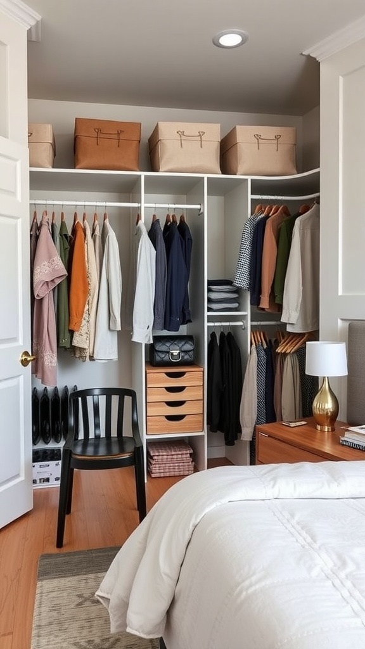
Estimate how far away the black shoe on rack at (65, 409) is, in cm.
375.2
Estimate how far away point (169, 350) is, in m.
3.666
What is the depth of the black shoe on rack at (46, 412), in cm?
370.5
